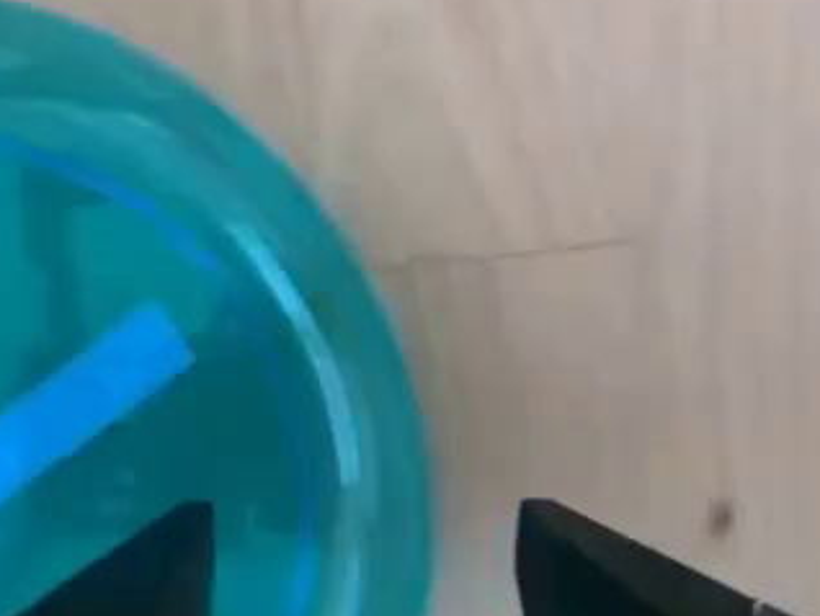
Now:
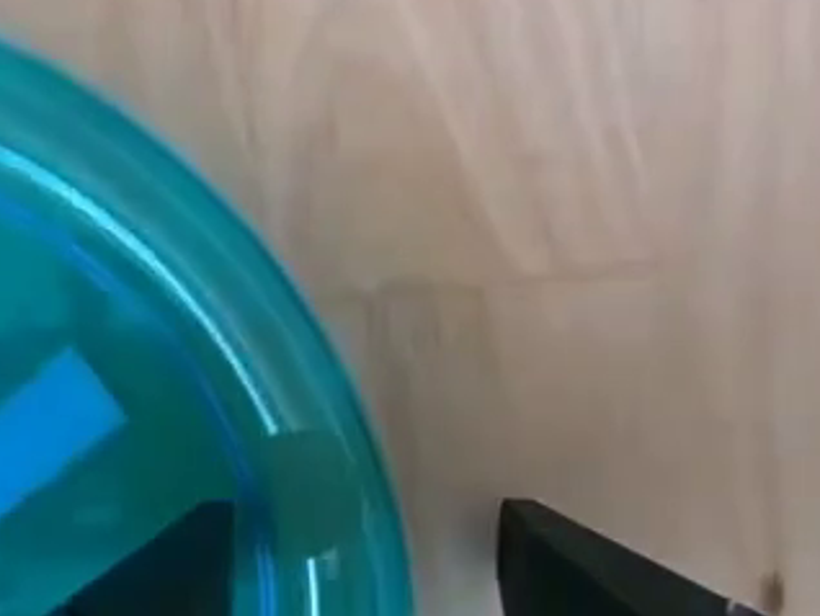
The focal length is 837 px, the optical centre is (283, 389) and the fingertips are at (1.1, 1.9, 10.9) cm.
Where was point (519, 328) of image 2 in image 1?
[519, 295]
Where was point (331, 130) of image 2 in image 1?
[373, 126]
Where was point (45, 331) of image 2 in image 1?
[136, 285]
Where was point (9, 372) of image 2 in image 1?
[96, 321]
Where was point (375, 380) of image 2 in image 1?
[403, 335]
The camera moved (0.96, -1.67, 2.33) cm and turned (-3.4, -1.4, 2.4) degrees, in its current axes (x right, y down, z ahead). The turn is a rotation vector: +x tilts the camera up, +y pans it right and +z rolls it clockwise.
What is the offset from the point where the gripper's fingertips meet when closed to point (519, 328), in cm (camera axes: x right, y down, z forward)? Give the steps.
Match in image 1: (519, 295)
Lens distortion: small
Without the rotation = (519, 295) rotated by (3.4, 1.4, -2.4) degrees = (538, 233)
Shift in y = 233 - 328 = -95 px
Pixels from centre = 233 - 389 = -156 px
Depth = (focal length * move down - pixels from centre * move ahead) / shift = (837 * (-1.67) - (-156) * 2.33) / (-95) = (-1397.79 - (-363.48)) / (-95) = -1034.31 / (-95) = 10.9 cm
Right of the camera = (x - centre x) * depth / focal length = (519 - 283) * 10.9 / 837 = 3.1 cm
Down from the camera = (y - centre y) * depth / focal length = (328 - 389) * 10.9 / 837 = -0.8 cm
From the fingertips = (right, down, depth) - fingertips = (3.1, -0.8, 10.9) - (1.1, 1.9, 10.9) = (2.0, -2.7, 0.0) cm
Between the fingers? no
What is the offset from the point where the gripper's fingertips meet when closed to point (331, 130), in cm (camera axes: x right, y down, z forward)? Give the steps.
Match in image 1: (373, 126)
Lens distortion: small
Without the rotation = (373, 126) rotated by (3.4, 1.4, -2.4) degrees = (383, 65)
Shift in y = 65 - 130 = -65 px
Pixels from centre = 65 - 389 = -324 px
Depth = (focal length * move down - pixels from centre * move ahead) / shift = (837 * (-1.67) - (-324) * 2.33) / (-65) = (-1397.79 - (-754.92)) / (-65) = -642.87 / (-65) = 9.9 cm
Right of the camera = (x - centre x) * depth / focal length = (331 - 283) * 9.9 / 837 = 0.6 cm
Down from the camera = (y - centre y) * depth / focal length = (130 - 389) * 9.9 / 837 = -3.1 cm
From the fingertips = (right, down, depth) - fingertips = (0.6, -3.1, 9.9) - (1.1, 1.9, 10.9) = (-0.5, -5.0, -1.0) cm
Between the fingers? no
